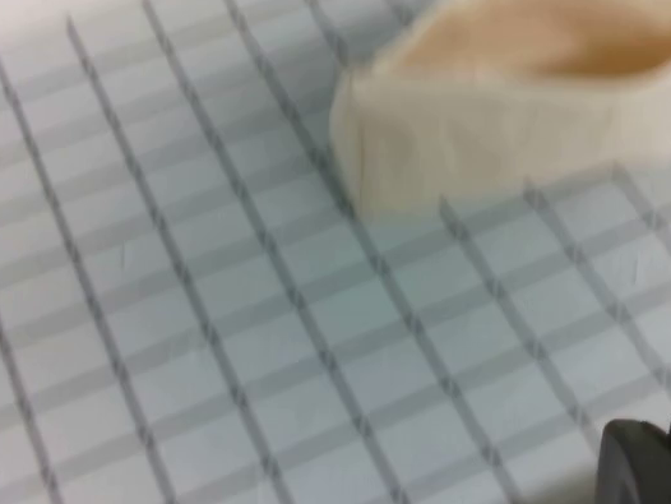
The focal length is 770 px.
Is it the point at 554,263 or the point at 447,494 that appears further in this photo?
the point at 554,263

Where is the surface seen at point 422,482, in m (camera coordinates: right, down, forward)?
(0.042, 0.111, 0.365)

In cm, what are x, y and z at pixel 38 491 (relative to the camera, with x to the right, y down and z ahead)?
(-14.3, 11.6, 37.4)

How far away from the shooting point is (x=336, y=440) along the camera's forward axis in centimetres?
37.6

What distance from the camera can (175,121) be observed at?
46.8 centimetres

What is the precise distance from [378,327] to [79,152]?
20.7 centimetres

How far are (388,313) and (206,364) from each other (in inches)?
3.88

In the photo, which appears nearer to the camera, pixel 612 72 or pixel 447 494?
pixel 447 494

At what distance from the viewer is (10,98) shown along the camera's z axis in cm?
48.0

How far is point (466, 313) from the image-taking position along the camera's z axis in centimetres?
40.2

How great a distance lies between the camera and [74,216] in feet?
1.450

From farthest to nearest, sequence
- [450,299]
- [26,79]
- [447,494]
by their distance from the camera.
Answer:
[26,79] → [450,299] → [447,494]

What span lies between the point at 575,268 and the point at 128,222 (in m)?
0.248

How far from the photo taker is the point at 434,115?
38.6 centimetres

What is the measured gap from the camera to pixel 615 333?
1.288 ft

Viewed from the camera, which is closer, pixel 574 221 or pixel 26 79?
pixel 574 221

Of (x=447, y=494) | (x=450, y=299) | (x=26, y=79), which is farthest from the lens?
(x=26, y=79)

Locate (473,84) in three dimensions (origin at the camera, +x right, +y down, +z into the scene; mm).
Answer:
(68, -82, 379)

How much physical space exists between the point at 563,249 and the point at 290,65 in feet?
0.659

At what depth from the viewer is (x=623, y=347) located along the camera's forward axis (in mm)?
389

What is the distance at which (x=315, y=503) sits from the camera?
364 millimetres

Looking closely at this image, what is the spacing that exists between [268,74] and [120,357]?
19.5cm

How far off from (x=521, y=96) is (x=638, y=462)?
1.038ft
